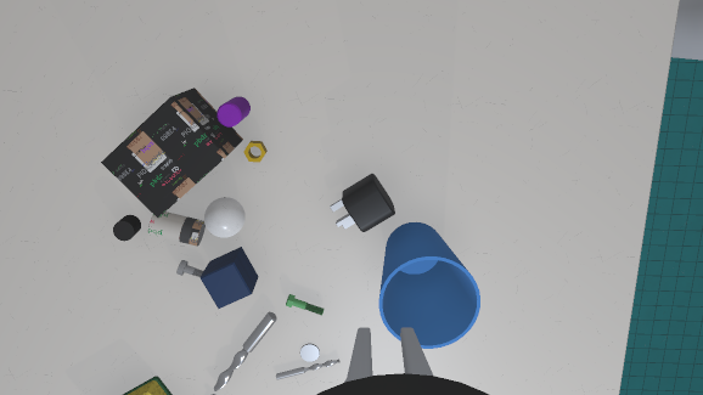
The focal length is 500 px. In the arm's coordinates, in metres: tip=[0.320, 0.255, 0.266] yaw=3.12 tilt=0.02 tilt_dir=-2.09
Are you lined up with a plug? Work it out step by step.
Plug: pixel (365, 204)
Where the gripper would land: (364, 138)
Offset right in the picture ≈ 0.001 m
Offset up in the picture ≈ -0.056 m
Picture right, in the arm's axes = (cos(yaw), sin(yaw)) = (cos(3.12), sin(3.12)) = (-1.000, 0.022)
Picture up, in the arm's axes = (-sin(yaw), cos(yaw)) = (-0.022, -1.000)
Move = offset right × picture right + offset up × picture up = 0.001 × (-1.000, 0.022) + (-0.056) × (-0.022, -1.000) = (0.000, 0.056) m
Target = tip + move = (0.320, 0.255) + (0.000, 0.056) = (0.320, 0.311) m
Distance to move = √(0.000² + 0.056²) = 0.056 m
Lined up (within 0.02 m)? 0.056 ≥ 0.02, so no
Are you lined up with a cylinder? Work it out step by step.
Cylinder: pixel (234, 111)
Where the gripper would land: (364, 138)
Offset right in the picture ≈ -0.118 m
Offset up in the picture ≈ 0.035 m
Picture right, in the arm's axes = (cos(yaw), sin(yaw)) = (cos(3.12), sin(3.12)) = (-1.000, 0.022)
Picture up, in the arm's axes = (-sin(yaw), cos(yaw)) = (-0.022, -1.000)
Move = offset right × picture right + offset up × picture up = -0.118 × (-1.000, 0.022) + 0.035 × (-0.022, -1.000) = (0.117, -0.038) m
Target = tip + move = (0.320, 0.255) + (0.117, -0.038) = (0.437, 0.217) m
Distance to move = √(0.117² + (-0.038)²) = 0.123 m
Lined up (within 0.02 m)? 0.123 ≥ 0.02, so no
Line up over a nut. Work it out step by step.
Nut: pixel (256, 157)
Where the gripper would land: (364, 138)
Offset right in the picture ≈ -0.108 m
Offset up in the picture ≈ -0.018 m
Picture right, in the arm's axes = (cos(yaw), sin(yaw)) = (cos(3.12), sin(3.12)) = (-1.000, 0.022)
Picture up, in the arm's axes = (-sin(yaw), cos(yaw)) = (-0.022, -1.000)
Move = offset right × picture right + offset up × picture up = -0.108 × (-1.000, 0.022) + (-0.018) × (-0.022, -1.000) = (0.108, 0.016) m
Target = tip + move = (0.320, 0.255) + (0.108, 0.016) = (0.428, 0.271) m
Distance to move = √(0.108² + 0.016²) = 0.109 m
Lined up before the move (within 0.02 m)? 0.109 ≥ 0.02, so no
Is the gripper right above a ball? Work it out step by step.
Ball: pixel (224, 216)
Where the gripper would land: (364, 138)
Offset right in the picture ≈ -0.135 m
Offset up in the picture ≈ -0.069 m
Picture right, in the arm's axes = (cos(yaw), sin(yaw)) = (cos(3.12), sin(3.12)) = (-1.000, 0.022)
Picture up, in the arm's axes = (-sin(yaw), cos(yaw)) = (-0.022, -1.000)
Move = offset right × picture right + offset up × picture up = -0.135 × (-1.000, 0.022) + (-0.069) × (-0.022, -1.000) = (0.137, 0.066) m
Target = tip + move = (0.320, 0.255) + (0.137, 0.066) = (0.457, 0.321) m
Distance to move = √(0.137² + 0.066²) = 0.152 m
Lined up (within 0.02 m)? 0.152 ≥ 0.02, so no
